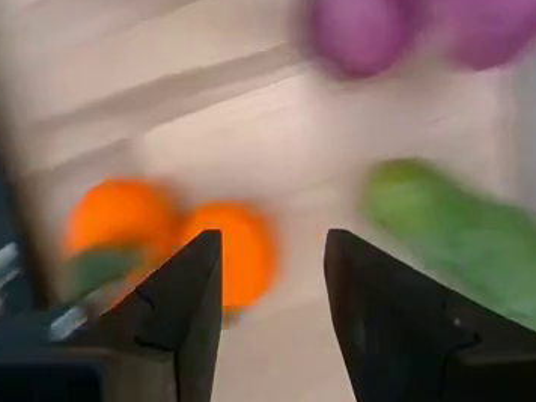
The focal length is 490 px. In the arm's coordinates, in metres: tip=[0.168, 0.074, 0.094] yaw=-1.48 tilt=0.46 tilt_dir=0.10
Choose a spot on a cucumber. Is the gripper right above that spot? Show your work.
Cucumber: pixel (500, 258)
Going straight down, the gripper lands at: (252, 243)
Offset right in the image ≈ 0.089 m
Offset up in the image ≈ -0.005 m
Image right, in the arm's axes = (cos(yaw), sin(yaw)) = (cos(-1.48), sin(-1.48)) = (0.091, -0.996)
Image up, in the arm's axes = (-sin(yaw), cos(yaw)) = (0.996, 0.091)
Move = offset right × image right + offset up × image up = 0.089 × (0.091, -0.996) + (-0.005) × (0.996, 0.091) = (0.003, -0.089) m
New position = tip + move = (0.168, 0.074) + (0.003, -0.089) = (0.171, -0.015) m
Distance to move = √(0.003² + (-0.089)²) = 0.089 m
Lined up (within 0.02 m)? 0.089 ≥ 0.02, so no
